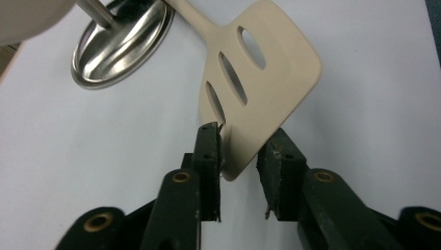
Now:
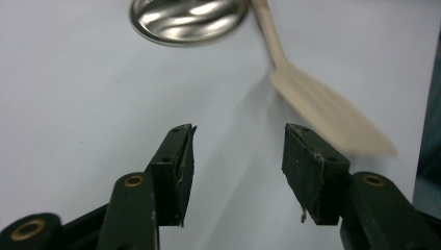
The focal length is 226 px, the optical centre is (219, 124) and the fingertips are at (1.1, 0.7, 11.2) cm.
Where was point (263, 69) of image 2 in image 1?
[202, 64]
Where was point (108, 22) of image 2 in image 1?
[58, 92]
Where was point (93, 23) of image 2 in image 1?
[46, 101]
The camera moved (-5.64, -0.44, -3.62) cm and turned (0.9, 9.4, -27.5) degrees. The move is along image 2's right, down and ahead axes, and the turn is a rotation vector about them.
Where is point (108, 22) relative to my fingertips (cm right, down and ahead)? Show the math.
In image 1: (58, 92)
Lens distortion: small
Without the rotation = (58, 92) rotated by (-0.9, -9.4, 27.5) degrees = (35, 2)
Parallax in x = 35 − 108 = -73 px
Pixels from centre = 35 − 219 = -184 px
Depth = (focal length × move right − pixels from centre × move ahead) / parallax = (226 × (-5.64) − (-184) × (-3.62)) / (-73) = (-1274.64 − 666.08) / (-73) = -1940.72 / (-73) = 26.6 cm
Right of the camera ≈ -13.2 cm
Down from the camera ≈ -12.1 cm
Offset = (right, down, depth) − fingertips = (-13.2, -12.1, 26.6) − (1.1, 0.7, 11.2) = (-14.3, -12.8, 15.4) cm
Would closing now pinch that exact spot? no
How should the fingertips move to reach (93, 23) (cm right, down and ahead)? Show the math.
In image 1: (46, 101)
Lens distortion: small
Without the rotation = (46, 101) rotated by (-0.9, -9.4, 27.5) degrees = (17, 3)
Parallax in x = 17 − 93 = -76 px
Pixels from centre = 17 − 219 = -202 px
Depth = (focal length × move right − pixels from centre × move ahead) / parallax = (226 × (-5.64) − (-202) × (-3.62)) / (-76) = (-1274.64 − 731.24) / (-76) = -2005.88 / (-76) = 26.4 cm
Right of the camera ≈ -15.0 cm
Down from the camera ≈ -11.9 cm
Offset = (right, down, depth) − fingertips = (-15.0, -11.9, 26.4) − (1.1, 0.7, 11.2) = (-16.1, -12.6, 15.2) cm
Would closing now pinch that exact spot? no
